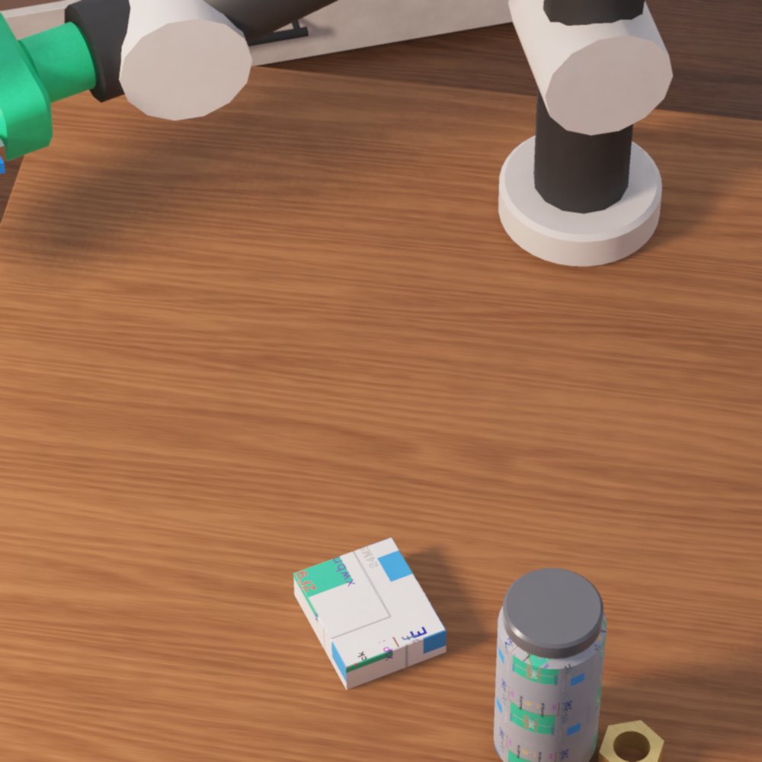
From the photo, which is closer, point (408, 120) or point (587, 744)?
point (587, 744)

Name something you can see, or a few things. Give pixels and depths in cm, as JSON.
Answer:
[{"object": "jar", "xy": [549, 668], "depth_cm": 182.7}]

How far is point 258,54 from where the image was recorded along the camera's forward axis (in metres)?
3.237

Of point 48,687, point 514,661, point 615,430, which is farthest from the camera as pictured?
point 615,430

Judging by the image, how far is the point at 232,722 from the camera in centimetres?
196.1

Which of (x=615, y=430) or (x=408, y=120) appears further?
(x=408, y=120)

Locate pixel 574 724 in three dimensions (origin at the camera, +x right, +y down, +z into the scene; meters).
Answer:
(0.125, 0.223, 1.879)

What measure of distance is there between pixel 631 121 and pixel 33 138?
1.445ft

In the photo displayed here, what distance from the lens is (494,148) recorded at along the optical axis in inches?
91.49

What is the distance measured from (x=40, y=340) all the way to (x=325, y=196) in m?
0.262

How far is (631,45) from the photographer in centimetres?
208.2

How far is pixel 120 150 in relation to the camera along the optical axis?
7.631 feet

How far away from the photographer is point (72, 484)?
82.64 inches

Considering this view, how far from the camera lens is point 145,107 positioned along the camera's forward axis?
209.5 centimetres

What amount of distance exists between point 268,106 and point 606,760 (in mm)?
691

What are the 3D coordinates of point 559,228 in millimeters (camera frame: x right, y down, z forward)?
(137, -117, 2216)

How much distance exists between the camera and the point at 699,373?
2165mm

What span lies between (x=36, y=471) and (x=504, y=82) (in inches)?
50.09
